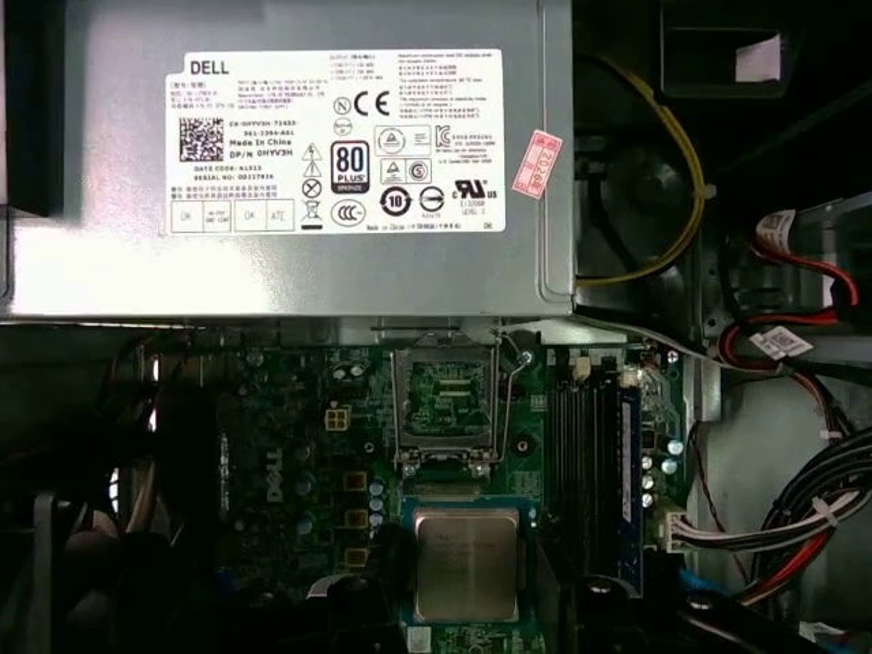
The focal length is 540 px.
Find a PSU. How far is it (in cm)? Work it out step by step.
Pixel: (288, 164)
Opposite edges: (59, 159), (571, 159)
Apparent size = 571 - 59 = 512 px
Real size ≈ 11.8 cm
Distance from the camera = focal length × real size / apparent size = 540 × 11.8 / 512 = 12.4 cm
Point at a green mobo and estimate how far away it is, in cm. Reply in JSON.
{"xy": [299, 448], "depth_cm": 26.0}
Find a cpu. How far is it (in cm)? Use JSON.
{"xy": [468, 562], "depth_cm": 15.0}
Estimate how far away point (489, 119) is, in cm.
12.4
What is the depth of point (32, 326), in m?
0.158
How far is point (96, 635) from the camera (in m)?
0.148
